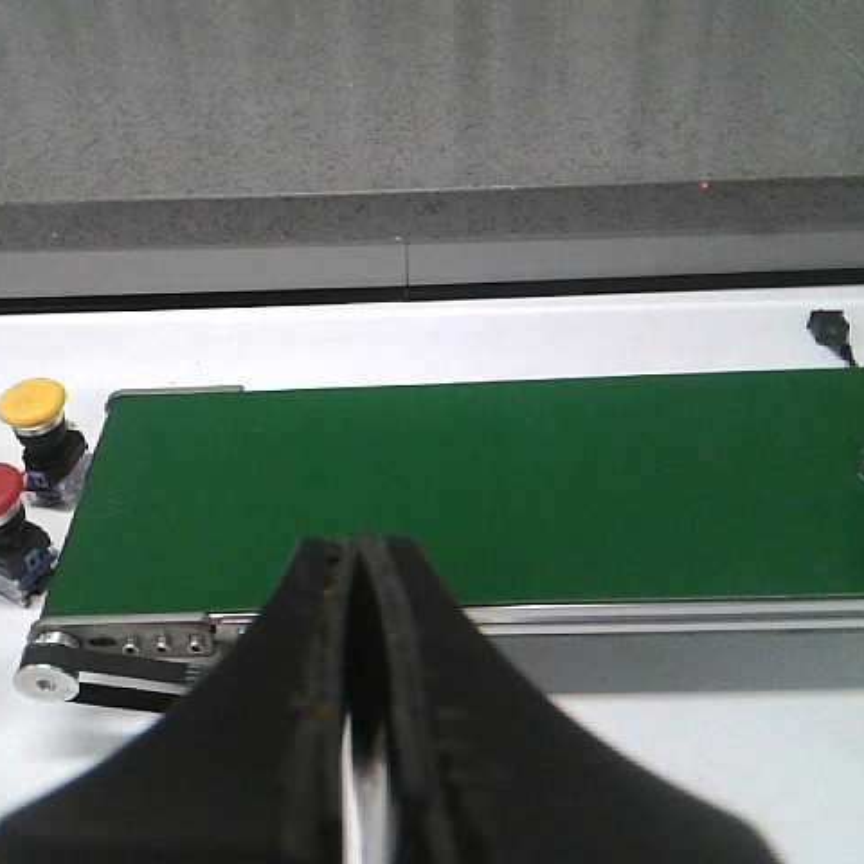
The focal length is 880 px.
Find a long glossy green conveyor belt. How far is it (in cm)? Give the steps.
Pixel: (659, 486)
Opposite edges: (82, 502), (861, 481)
Span in pixels = √((861 - 82)² + (502 - 481)²) = 779 px
Actual span ≈ 38.1 cm
Depth = focal length · actual span / span in pixels = 880 · 38.1 / 779 = 43.0 cm
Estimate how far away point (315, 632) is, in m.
0.089
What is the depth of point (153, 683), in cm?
38.2
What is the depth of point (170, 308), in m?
0.693
